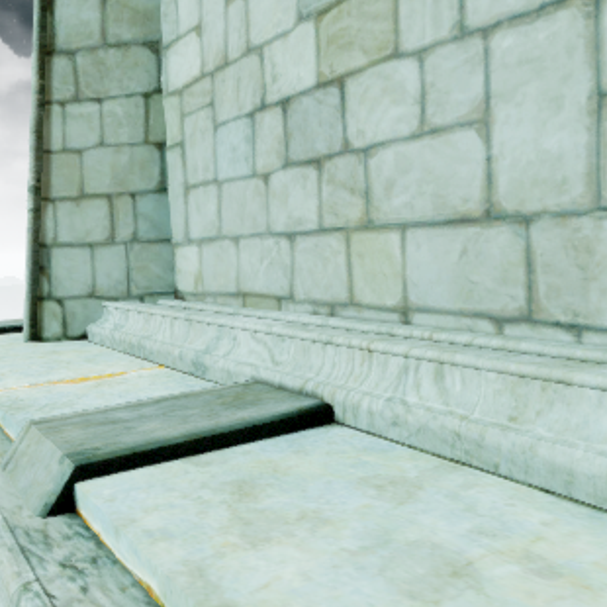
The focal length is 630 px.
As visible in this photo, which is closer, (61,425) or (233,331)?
(61,425)

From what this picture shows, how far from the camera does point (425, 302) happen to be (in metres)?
2.68

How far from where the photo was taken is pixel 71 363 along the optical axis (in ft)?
12.3

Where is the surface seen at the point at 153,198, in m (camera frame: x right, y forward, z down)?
(-1.12, 4.48, -0.77)

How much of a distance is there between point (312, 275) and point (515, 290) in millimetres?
1139

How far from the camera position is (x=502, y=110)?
7.64 feet

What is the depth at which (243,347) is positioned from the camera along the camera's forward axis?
3030 millimetres

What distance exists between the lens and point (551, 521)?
158 centimetres

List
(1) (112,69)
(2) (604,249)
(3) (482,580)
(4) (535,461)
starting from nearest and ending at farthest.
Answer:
(3) (482,580) < (4) (535,461) < (2) (604,249) < (1) (112,69)

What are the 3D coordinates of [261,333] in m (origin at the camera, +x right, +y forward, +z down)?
(-0.21, 2.92, 0.14)

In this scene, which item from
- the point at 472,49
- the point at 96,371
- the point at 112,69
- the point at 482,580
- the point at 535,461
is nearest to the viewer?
the point at 482,580

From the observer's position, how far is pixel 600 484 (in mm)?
1636

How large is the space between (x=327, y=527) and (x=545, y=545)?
1.53 feet

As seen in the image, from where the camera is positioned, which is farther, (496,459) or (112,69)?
(112,69)

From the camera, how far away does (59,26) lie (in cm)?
444

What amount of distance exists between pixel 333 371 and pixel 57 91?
3364mm

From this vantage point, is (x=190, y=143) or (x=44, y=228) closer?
(x=190, y=143)

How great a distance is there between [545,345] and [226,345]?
1520mm

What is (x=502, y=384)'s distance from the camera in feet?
6.38

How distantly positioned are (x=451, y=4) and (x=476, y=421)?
157 cm

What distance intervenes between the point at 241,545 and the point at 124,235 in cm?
350

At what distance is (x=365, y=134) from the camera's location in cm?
286

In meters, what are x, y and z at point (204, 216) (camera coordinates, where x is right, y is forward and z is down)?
(-0.68, 4.09, -0.58)
